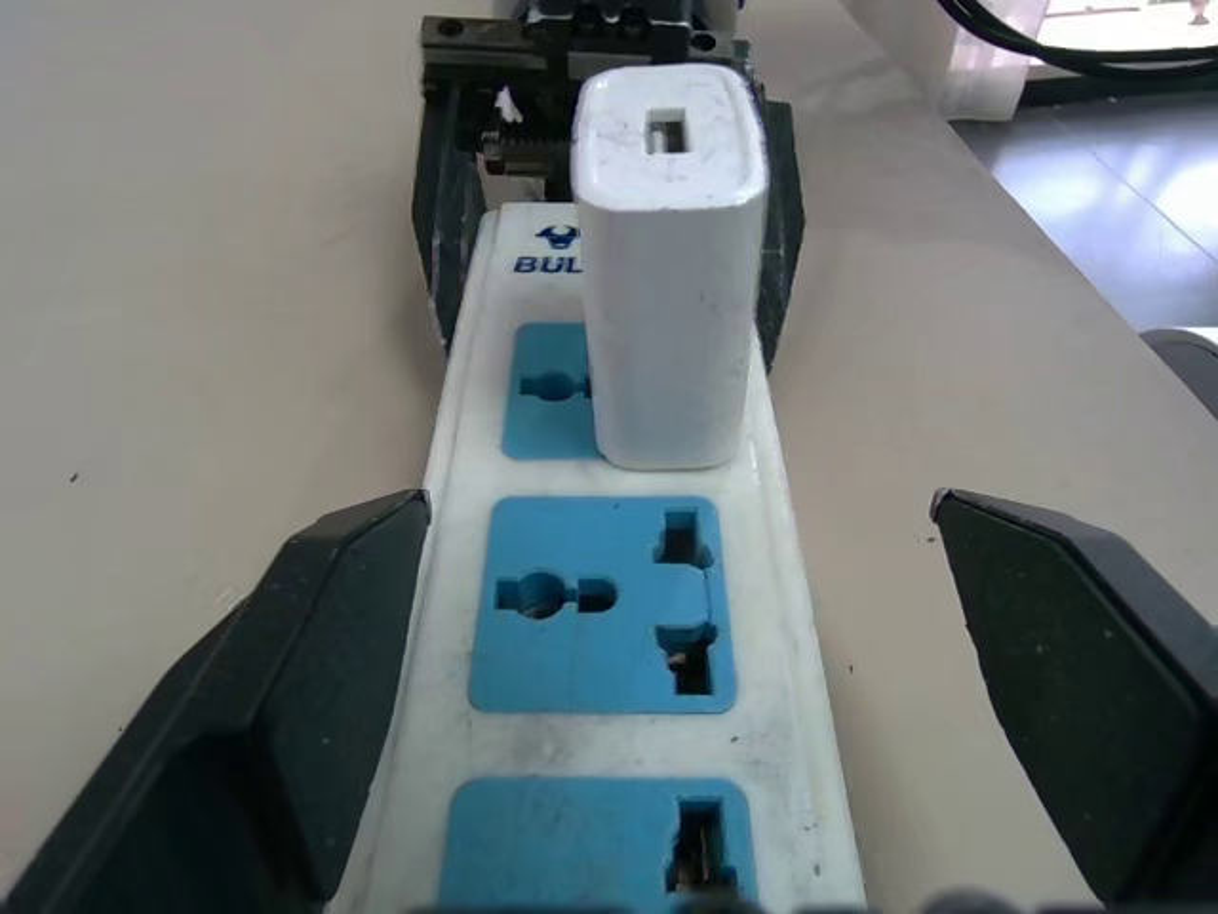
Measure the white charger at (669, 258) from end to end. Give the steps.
Real span ≈ 5.8 cm
Edges: (669, 65), (669, 469)
Apparent span = 469 - 65 = 404 px
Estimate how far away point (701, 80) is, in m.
0.102
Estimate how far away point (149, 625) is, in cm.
14.3
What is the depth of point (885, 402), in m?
0.176
